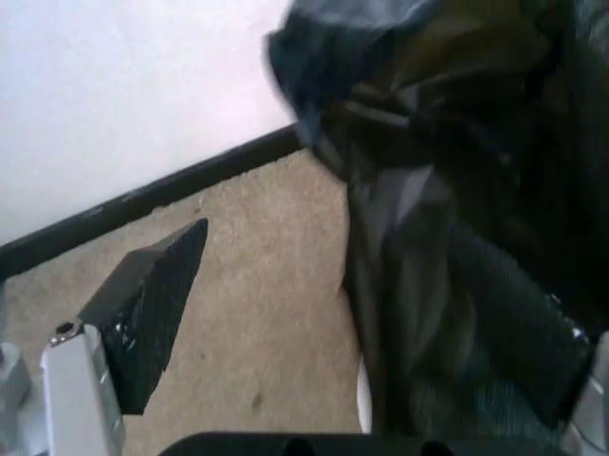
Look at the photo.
Operator: Note to self: check how much farther the point at (75, 148) is from the camera than the point at (78, 33).
Robot: roughly 0.088 m
Operator: Need the farther of the point at (179, 140) and the point at (279, 157) from the camera.
Robot: the point at (279, 157)
Operator: the depth at the point at (225, 217)?
Robot: roughly 0.571 m
Operator: Estimate depth: the point at (142, 195).
Robot: roughly 0.544 m
Operator: Given 0.33 m, is the point at (58, 249) nearer the camera than that? Reply YES or NO.
Robot: NO
Operator: What distance separates the point at (142, 195) from the point at (78, 33)?
Robot: roughly 0.227 m
